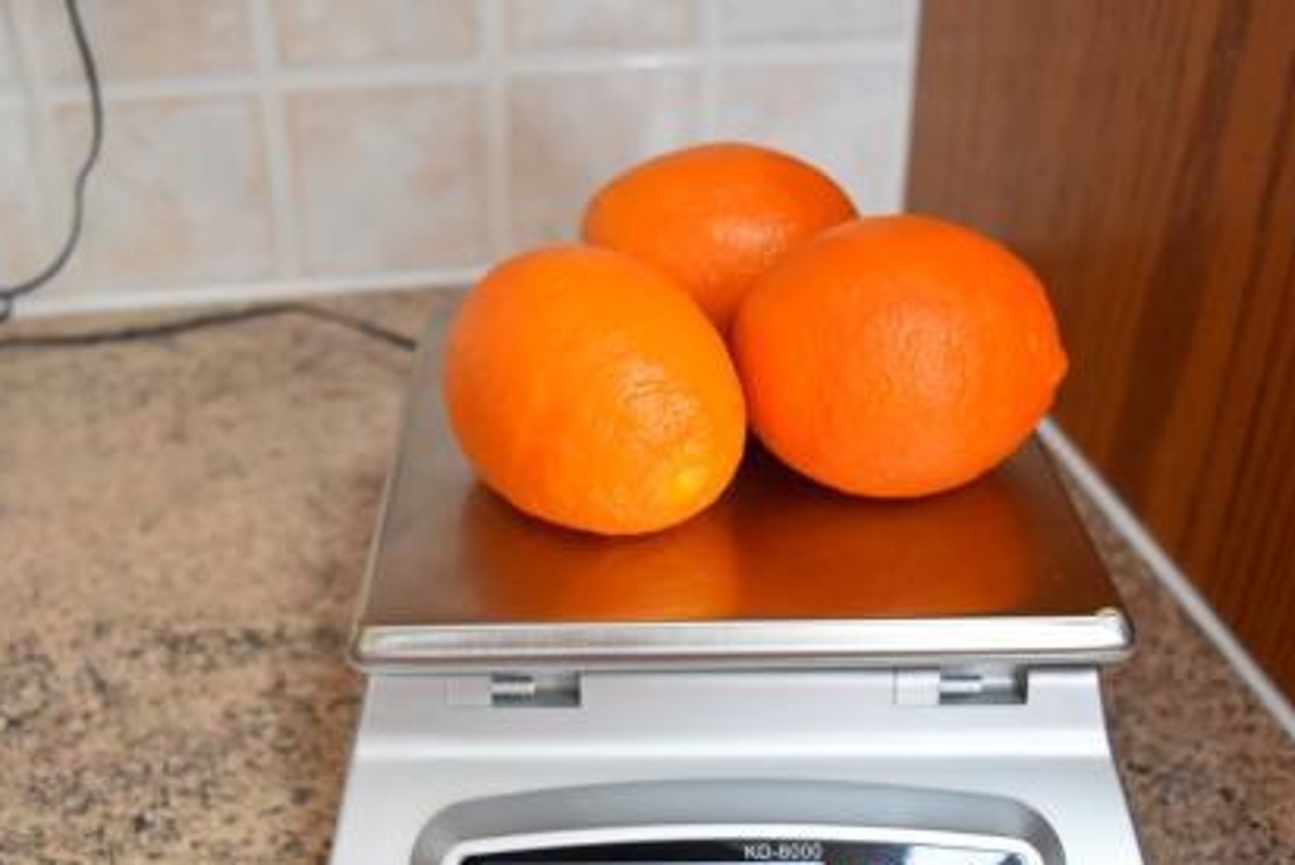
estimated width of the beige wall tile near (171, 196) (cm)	9.3
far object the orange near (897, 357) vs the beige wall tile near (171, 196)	beige wall tile
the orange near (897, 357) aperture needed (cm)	7.9
